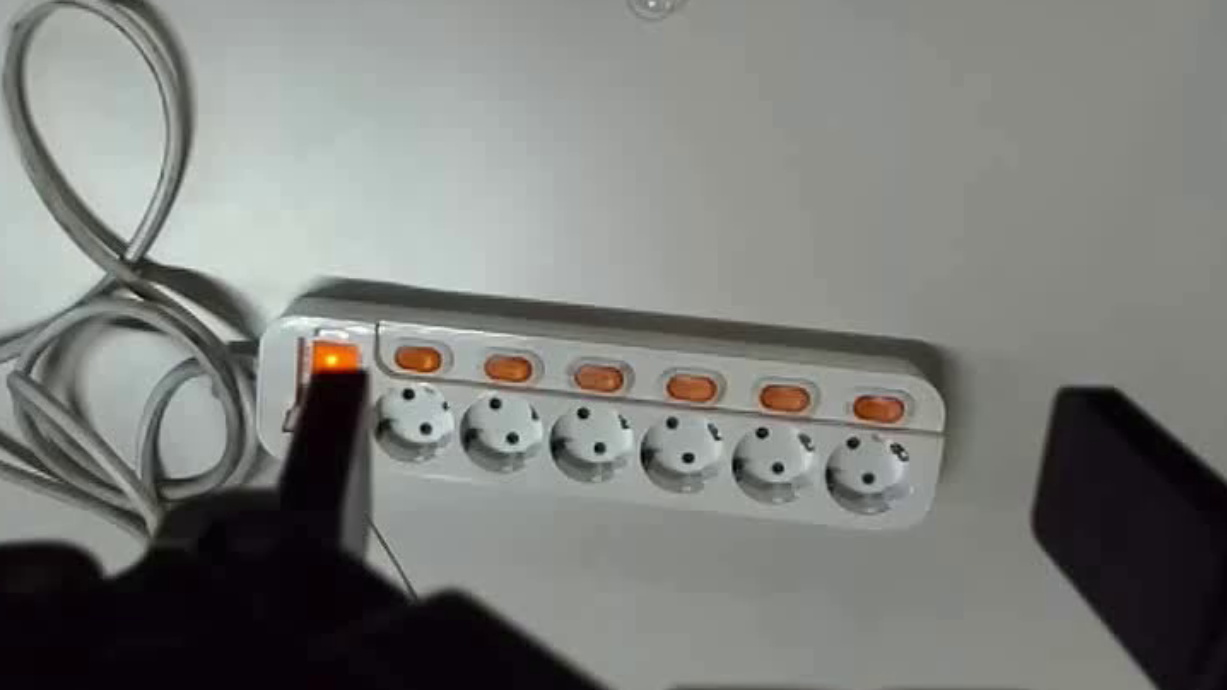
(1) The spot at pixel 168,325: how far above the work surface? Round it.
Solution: 2 cm.
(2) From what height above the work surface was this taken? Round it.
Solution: 59 cm.
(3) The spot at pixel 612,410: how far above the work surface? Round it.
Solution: 3 cm.
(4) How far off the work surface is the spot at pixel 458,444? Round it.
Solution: 4 cm.
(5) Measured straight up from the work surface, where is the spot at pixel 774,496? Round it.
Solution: 3 cm.
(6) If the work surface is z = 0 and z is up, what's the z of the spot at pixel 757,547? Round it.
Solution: 0 cm.
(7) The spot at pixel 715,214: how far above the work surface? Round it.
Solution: 0 cm.
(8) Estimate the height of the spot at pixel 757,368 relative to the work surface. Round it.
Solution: 4 cm.
